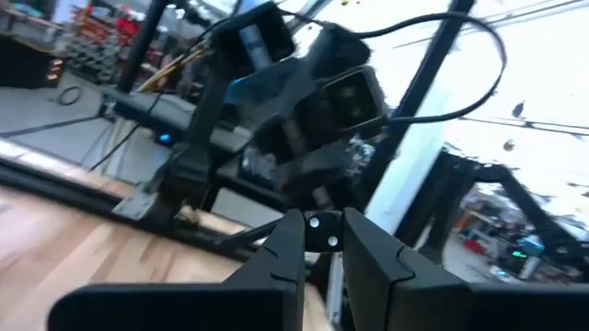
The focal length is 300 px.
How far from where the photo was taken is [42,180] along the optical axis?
21.24 inches

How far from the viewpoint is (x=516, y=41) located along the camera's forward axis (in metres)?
3.315

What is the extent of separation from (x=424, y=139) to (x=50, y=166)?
4171mm

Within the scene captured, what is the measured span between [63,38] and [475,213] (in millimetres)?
7050

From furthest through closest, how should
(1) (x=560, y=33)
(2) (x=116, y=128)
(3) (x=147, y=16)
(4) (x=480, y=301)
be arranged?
(1) (x=560, y=33) > (2) (x=116, y=128) > (3) (x=147, y=16) > (4) (x=480, y=301)

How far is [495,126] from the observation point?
3788 millimetres

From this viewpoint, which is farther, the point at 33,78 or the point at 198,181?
the point at 33,78

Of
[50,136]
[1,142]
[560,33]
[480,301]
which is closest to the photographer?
[480,301]

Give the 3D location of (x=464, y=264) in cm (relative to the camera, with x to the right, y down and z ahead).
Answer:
(250.0, 143.5, 442.2)

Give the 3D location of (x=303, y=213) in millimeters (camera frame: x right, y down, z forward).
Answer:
(2, 15, 100)

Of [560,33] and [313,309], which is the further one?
[560,33]

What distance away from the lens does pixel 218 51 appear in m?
0.222

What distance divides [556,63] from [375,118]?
424.2cm

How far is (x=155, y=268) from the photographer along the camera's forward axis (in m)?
0.484

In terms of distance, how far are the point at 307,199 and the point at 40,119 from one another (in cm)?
395.3

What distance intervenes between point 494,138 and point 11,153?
4.499 meters

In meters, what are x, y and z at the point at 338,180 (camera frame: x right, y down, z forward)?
(0.034, 0.010, 0.245)

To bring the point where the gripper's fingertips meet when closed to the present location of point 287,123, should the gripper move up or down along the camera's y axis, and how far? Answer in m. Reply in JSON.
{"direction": "up", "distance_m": 0.054}

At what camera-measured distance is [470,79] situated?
145.35 inches

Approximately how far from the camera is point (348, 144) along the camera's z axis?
25.4 centimetres

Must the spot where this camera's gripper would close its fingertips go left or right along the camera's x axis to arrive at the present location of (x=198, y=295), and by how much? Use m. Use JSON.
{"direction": "left", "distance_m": 0.022}

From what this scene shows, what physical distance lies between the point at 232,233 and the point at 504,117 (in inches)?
165.66

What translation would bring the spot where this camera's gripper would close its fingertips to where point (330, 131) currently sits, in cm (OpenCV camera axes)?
(1.8, -5.0, 14.0)

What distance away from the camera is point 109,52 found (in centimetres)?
480.5

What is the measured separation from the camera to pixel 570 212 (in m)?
3.660

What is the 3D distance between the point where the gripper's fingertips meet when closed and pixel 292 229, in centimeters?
2.6
